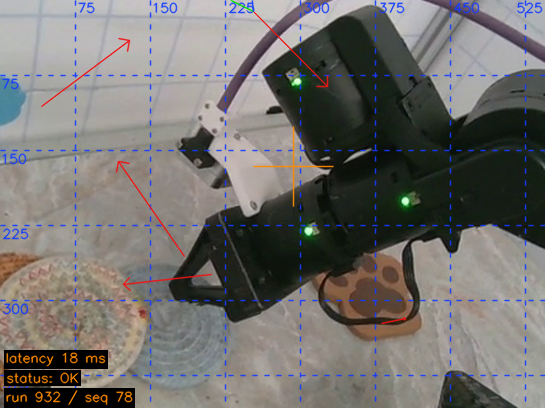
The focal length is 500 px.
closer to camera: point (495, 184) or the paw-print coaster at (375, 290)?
point (495, 184)
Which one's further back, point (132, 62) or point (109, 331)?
point (132, 62)
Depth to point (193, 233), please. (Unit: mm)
457
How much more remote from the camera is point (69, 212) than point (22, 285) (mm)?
77
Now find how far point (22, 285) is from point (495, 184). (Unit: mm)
303
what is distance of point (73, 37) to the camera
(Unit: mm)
436
